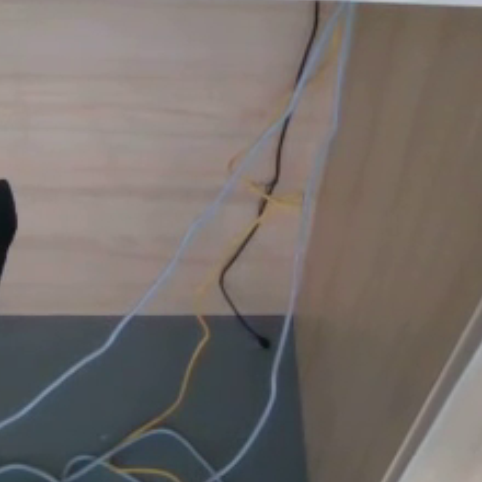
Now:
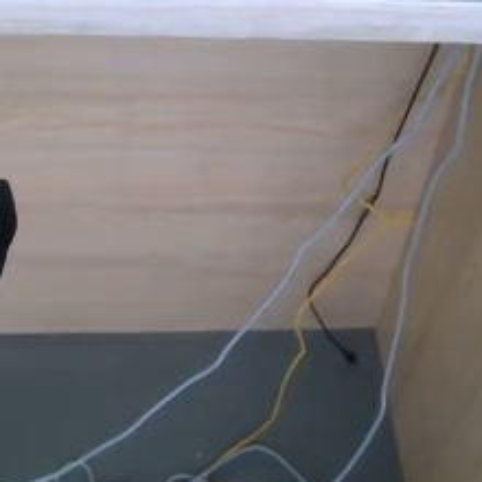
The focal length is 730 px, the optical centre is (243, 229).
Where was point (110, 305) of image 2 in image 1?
[23, 287]
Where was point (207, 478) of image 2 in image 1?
[109, 460]
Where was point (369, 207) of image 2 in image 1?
[268, 191]
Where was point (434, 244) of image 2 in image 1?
[326, 228]
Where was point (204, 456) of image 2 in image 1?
[109, 438]
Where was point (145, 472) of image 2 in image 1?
[48, 452]
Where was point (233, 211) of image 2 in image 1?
[134, 193]
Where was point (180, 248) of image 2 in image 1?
[86, 230]
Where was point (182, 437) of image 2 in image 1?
[89, 418]
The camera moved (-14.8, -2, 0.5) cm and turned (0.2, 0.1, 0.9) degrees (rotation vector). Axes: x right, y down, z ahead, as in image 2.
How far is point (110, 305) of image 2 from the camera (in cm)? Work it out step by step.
Match in image 1: (23, 287)
Lens distortion: small
Without the rotation = (23, 287) rotated by (-0.2, -0.1, -0.9) degrees = (23, 293)
Disparity in x = 23 - 110 = -87 px
Pixels from centre = 23 - 243 = -220 px
Depth = (focal length * move right - pixels from centre * move ahead) / disparity = (730 * (-14.8) - (-220) * 0.5) / (-87) = (-10804 - (-110)) / (-87) = -10694 / (-87) = 122.9 cm
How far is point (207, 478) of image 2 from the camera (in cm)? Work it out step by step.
Match in image 1: (109, 460)
Lens distortion: small
Without the rotation = (109, 460) rotated by (-0.2, -0.1, -0.9) degrees = (111, 465)
Disparity in x = 111 - 207 = -96 px
Pixels from centre = 111 - 243 = -132 px
Depth = (focal length * move right - pixels from centre * move ahead) / disparity = (730 * (-14.8) - (-132) * 0.5) / (-96) = (-10804 - (-66)) / (-96) = -10738 / (-96) = 111.9 cm
